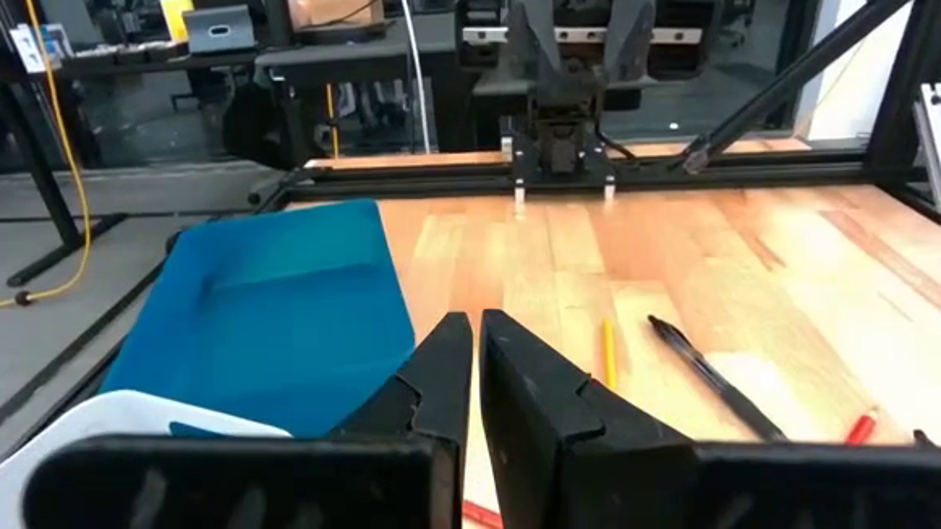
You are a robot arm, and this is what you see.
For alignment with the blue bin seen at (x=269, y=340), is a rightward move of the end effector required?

no

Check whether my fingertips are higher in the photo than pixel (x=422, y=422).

yes

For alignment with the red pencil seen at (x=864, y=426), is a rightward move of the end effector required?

yes

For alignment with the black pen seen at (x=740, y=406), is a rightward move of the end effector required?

yes

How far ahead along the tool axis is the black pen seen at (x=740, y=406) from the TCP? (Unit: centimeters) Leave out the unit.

17.4

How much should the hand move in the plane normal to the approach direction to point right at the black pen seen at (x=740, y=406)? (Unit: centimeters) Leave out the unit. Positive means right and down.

(18.4, 15.1)

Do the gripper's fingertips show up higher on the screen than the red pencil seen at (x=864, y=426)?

yes

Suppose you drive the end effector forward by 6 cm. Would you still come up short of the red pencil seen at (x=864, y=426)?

yes

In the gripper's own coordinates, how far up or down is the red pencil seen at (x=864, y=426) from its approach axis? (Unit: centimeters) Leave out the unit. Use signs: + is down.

15.1

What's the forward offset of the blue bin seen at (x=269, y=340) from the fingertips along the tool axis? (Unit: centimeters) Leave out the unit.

28.7

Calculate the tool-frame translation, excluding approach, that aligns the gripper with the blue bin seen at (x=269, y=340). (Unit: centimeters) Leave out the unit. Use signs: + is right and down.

(-14.3, 17.1)

